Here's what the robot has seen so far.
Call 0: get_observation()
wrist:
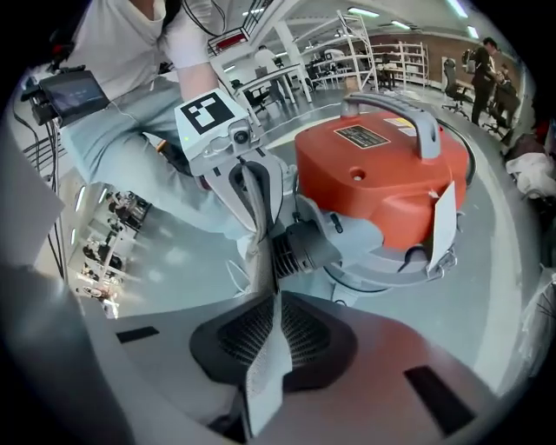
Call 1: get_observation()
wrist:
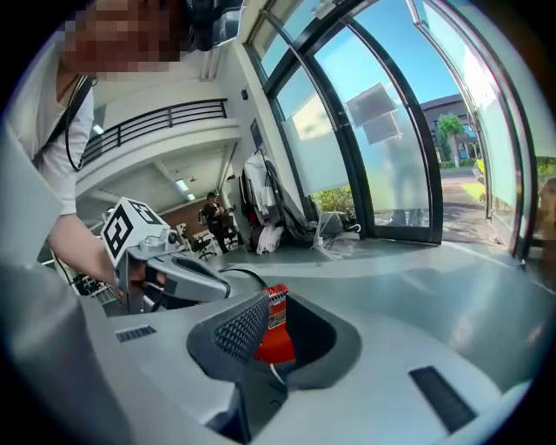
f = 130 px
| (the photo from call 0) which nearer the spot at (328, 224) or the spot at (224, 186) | spot at (328, 224) |
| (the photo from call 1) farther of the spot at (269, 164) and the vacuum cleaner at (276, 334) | spot at (269, 164) |
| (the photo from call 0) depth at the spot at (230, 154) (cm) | 15.6 |
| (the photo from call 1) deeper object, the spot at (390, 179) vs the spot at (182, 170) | spot at (182, 170) |
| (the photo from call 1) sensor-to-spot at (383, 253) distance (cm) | 92.8 |
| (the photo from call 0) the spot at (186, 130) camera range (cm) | 12.1 |
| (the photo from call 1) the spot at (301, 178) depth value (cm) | 191.8 |
